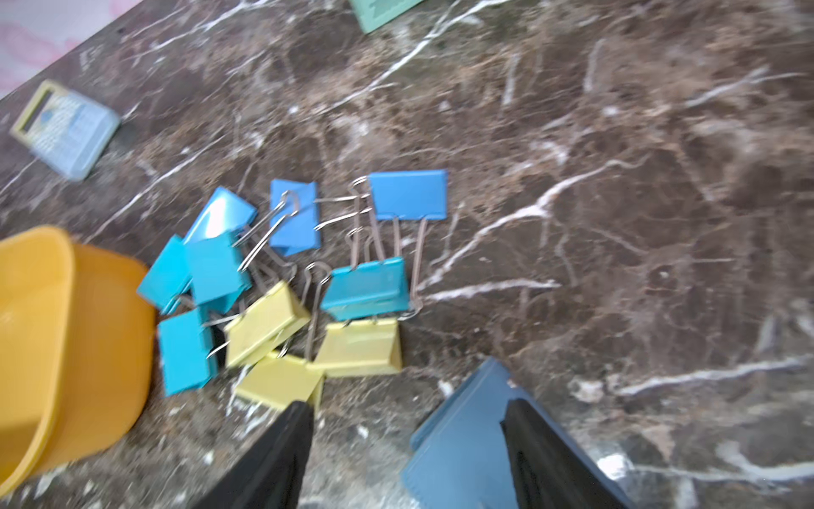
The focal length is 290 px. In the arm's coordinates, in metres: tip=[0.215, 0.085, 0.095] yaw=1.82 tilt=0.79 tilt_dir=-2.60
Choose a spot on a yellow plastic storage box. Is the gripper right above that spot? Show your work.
Yellow plastic storage box: pixel (88, 334)
Going straight down, the gripper lands at: (444, 385)
Error right in the image ~ -0.234 m
Error up in the image ~ 0.025 m
Image right, in the arm's axes = (cos(yaw), sin(yaw)) = (cos(1.82), sin(1.82)) = (-0.247, 0.969)
Image up, in the arm's axes = (-sin(yaw), cos(yaw)) = (-0.969, -0.247)
Move = error right * image right + error up * image up = -0.234 * (-0.247, 0.969) + 0.025 * (-0.969, -0.247) = (0.034, -0.233) m
Goal = tip + move = (0.215, 0.085) + (0.034, -0.233) = (0.249, -0.148) m
Length of the move = sqrt(0.034**2 + (-0.233)**2) = 0.235 m
Lined up (within 0.02 m)? 0.235 >= 0.02, so no
